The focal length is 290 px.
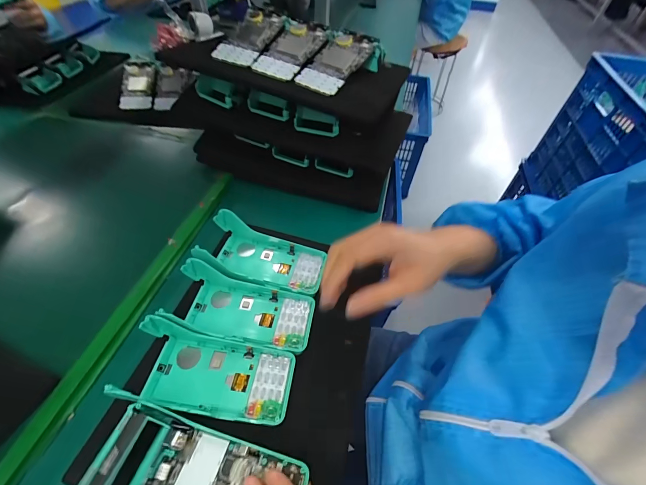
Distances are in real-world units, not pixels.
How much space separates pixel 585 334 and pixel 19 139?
3.500 feet

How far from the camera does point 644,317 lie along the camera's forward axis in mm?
174

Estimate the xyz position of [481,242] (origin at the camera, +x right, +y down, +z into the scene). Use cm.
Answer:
(17.5, 0.0, 32.6)

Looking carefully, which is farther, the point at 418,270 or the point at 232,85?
the point at 232,85

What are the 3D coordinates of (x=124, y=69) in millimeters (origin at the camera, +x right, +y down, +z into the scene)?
(-445, -388, 663)

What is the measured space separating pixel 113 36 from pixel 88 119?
64.2cm

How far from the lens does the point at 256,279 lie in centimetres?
39.7

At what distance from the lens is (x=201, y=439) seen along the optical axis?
0.940 ft

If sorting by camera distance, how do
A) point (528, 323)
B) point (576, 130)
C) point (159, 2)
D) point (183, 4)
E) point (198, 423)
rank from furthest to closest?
point (183, 4), point (576, 130), point (159, 2), point (198, 423), point (528, 323)

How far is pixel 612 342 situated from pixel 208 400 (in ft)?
1.13

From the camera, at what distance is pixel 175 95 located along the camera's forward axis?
660 millimetres

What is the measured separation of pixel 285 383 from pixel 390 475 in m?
0.15

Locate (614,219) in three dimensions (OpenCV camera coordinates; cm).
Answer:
(21.5, -1.7, 21.8)

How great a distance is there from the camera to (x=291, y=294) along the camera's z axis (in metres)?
0.39

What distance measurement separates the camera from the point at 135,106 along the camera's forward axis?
25.82 inches

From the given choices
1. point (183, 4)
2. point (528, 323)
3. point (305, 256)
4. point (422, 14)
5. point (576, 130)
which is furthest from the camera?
point (422, 14)

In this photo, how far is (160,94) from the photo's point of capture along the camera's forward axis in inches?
26.25

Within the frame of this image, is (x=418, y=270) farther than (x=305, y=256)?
No

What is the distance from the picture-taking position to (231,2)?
982 millimetres

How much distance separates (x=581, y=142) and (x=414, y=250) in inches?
40.04

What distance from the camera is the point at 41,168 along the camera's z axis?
0.74 m

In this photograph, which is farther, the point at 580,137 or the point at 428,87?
the point at 428,87

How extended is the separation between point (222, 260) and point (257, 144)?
0.22 m
